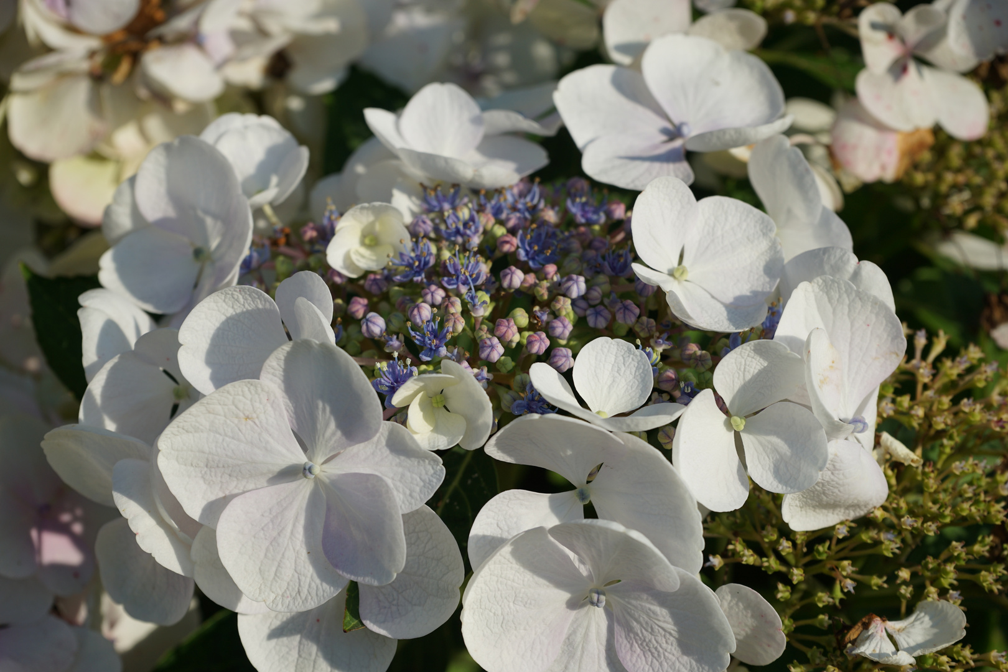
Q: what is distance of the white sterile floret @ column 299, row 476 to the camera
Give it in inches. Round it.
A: 7 in
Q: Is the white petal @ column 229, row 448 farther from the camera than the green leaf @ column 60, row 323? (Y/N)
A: N
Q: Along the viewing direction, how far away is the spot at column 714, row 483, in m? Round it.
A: 0.18 m
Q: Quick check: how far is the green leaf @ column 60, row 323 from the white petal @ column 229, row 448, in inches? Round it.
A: 4 in
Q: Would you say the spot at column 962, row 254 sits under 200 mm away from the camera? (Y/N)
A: N
